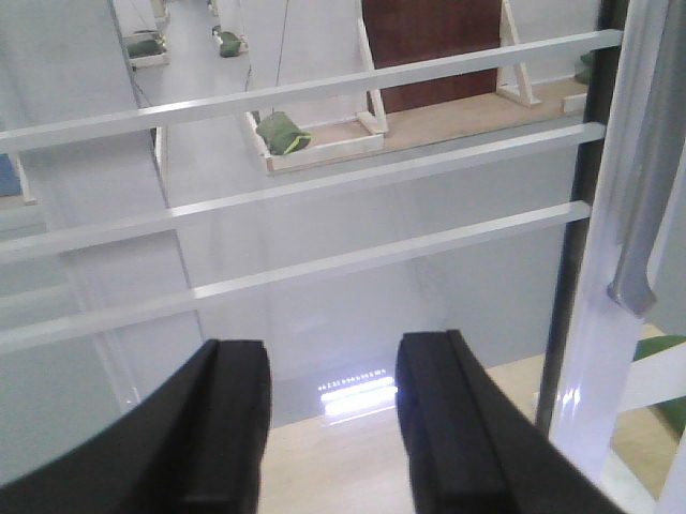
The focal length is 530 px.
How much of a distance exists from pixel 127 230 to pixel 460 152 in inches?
9.08

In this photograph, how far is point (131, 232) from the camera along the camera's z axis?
351mm

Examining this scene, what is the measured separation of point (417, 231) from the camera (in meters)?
0.389

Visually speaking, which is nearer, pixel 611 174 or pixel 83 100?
pixel 83 100

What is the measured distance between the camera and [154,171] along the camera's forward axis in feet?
1.120

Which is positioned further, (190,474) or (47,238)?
(47,238)

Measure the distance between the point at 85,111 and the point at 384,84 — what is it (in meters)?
0.201

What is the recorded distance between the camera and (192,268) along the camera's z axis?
385mm

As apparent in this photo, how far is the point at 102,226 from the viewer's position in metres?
0.348

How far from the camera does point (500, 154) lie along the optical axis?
0.382 metres

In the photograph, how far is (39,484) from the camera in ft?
0.230

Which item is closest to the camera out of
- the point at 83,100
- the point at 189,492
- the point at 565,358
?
the point at 189,492

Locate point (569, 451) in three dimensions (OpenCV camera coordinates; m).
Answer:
(0.285, 0.259, 0.633)

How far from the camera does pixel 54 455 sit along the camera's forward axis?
0.437 meters

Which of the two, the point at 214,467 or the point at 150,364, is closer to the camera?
the point at 214,467

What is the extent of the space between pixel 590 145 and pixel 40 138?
14.62 inches

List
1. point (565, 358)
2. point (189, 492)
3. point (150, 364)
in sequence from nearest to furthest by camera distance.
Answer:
point (189, 492) < point (150, 364) < point (565, 358)

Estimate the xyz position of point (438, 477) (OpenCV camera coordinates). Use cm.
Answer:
(1.5, 3.5, 7.5)

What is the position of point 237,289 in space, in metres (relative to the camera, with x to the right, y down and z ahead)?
(-0.071, 0.044, 0.410)

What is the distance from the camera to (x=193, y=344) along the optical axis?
1.324 ft

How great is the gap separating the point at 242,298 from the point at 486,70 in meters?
0.251

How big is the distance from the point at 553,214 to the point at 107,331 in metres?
0.347

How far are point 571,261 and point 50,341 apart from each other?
412mm
